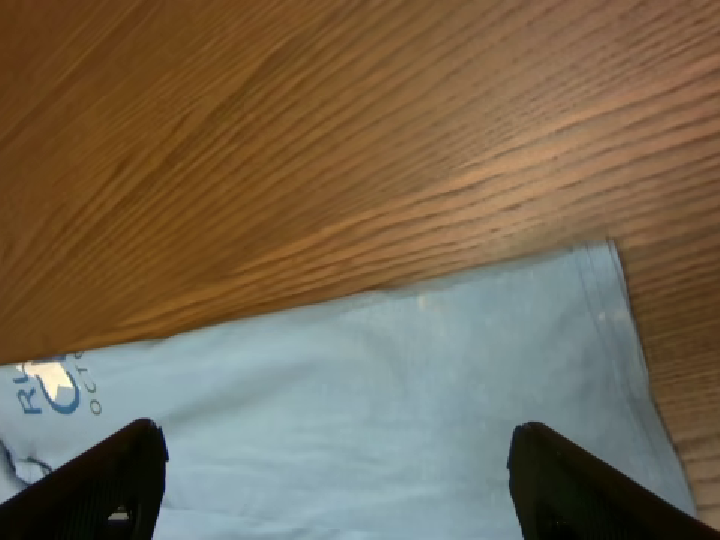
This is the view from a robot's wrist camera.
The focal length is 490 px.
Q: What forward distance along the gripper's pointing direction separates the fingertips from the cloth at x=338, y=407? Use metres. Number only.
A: 0.177
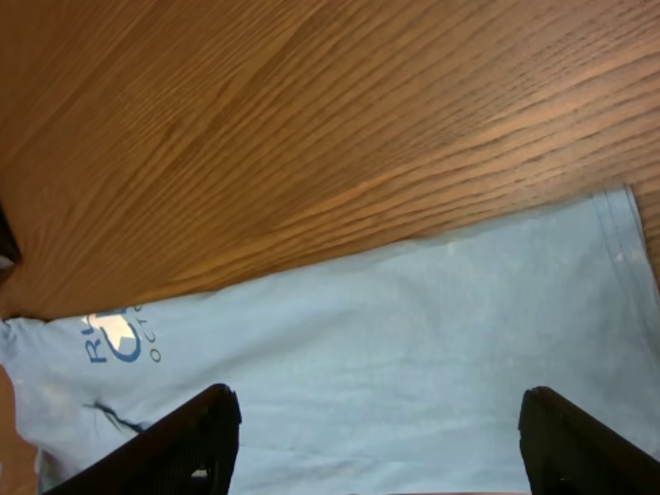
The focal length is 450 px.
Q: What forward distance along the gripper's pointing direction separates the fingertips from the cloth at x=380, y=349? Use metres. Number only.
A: 0.181
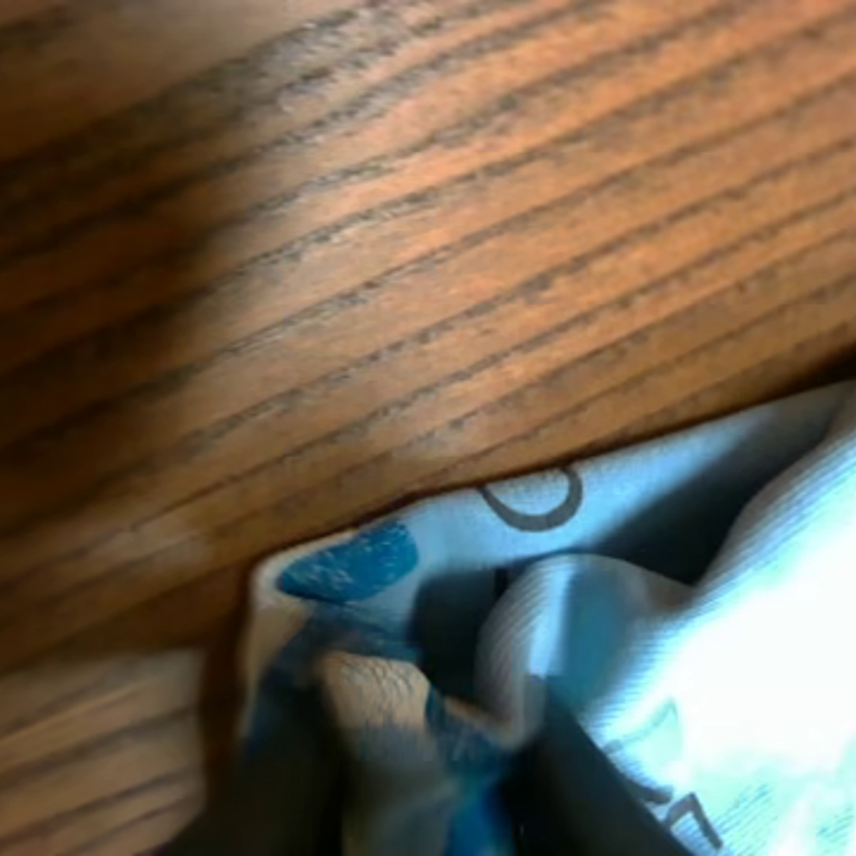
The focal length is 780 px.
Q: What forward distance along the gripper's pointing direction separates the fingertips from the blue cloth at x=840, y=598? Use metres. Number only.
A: 0.012
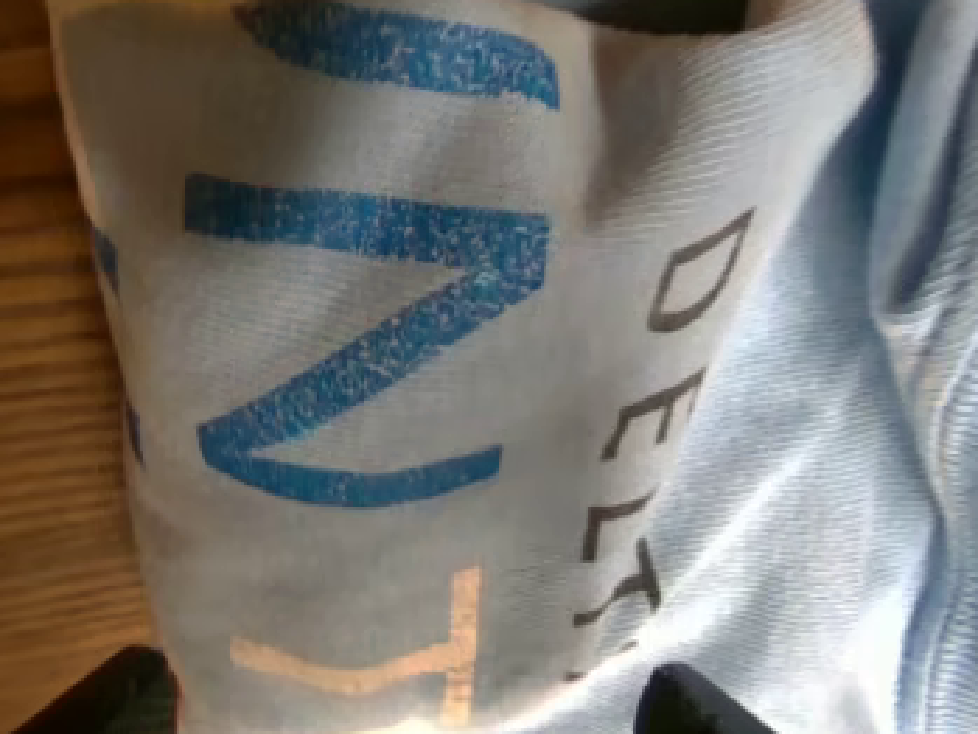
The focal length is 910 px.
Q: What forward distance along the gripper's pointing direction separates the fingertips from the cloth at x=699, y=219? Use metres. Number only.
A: 0.013
